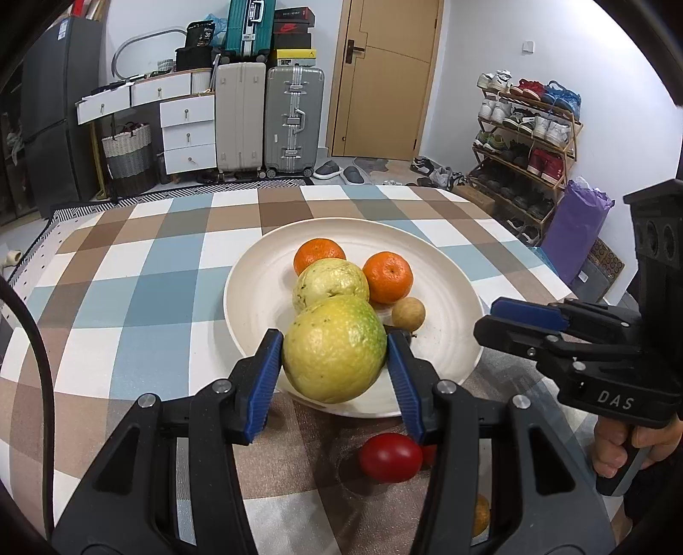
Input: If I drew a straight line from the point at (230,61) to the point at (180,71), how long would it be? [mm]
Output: about 339 millimetres
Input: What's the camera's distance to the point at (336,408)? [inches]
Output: about 5.5 inches
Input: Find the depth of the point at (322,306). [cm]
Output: about 11.7 centimetres
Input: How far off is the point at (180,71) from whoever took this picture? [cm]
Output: about 108.9 centimetres
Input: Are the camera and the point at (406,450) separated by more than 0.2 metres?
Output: no
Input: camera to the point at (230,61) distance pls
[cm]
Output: about 120.1 centimetres
